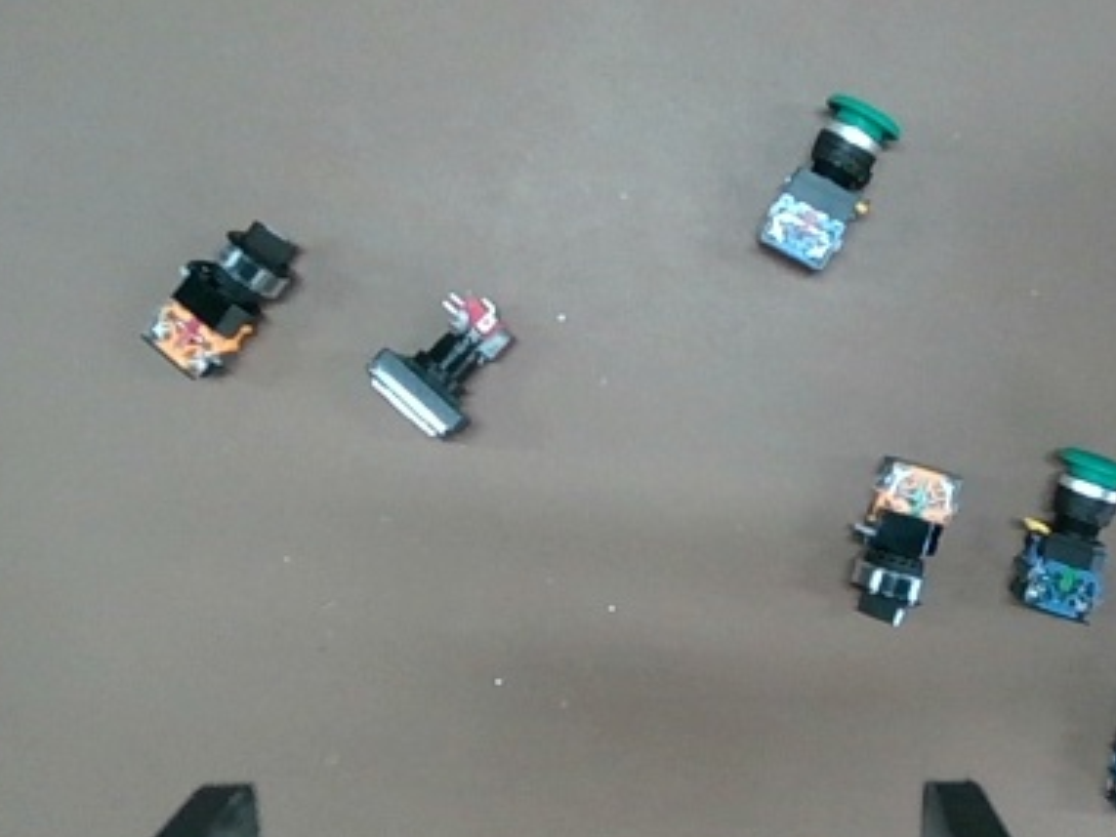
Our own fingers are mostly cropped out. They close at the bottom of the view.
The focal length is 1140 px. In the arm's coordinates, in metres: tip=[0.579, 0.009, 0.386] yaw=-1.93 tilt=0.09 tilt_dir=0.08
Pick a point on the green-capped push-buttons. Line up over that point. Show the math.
Green-capped push-buttons: pixel (1082, 534)
Spot straight below the gripper: (666, 504)
Gap right in the image ≈ 0.198 m
Gap up in the image ≈ -0.014 m
Image right, in the arm's axes = (cos(yaw), sin(yaw)) = (cos(-1.93), sin(-1.93)) = (-0.352, -0.936)
Image up, in the arm's axes = (-sin(yaw), cos(yaw)) = (0.936, -0.352)
Move = gap right × image right + gap up × image up = 0.198 × (-0.352, -0.936) + (-0.014) × (0.936, -0.352) = (-0.083, -0.180) m
New position = tip + move = (0.579, 0.009) + (-0.083, -0.180) = (0.496, -0.171) m
Length of the move = √((-0.083)² + (-0.180)²) = 0.198 m
Lined up before moving (within 0.02 m)? 0.198 ≥ 0.02, so no
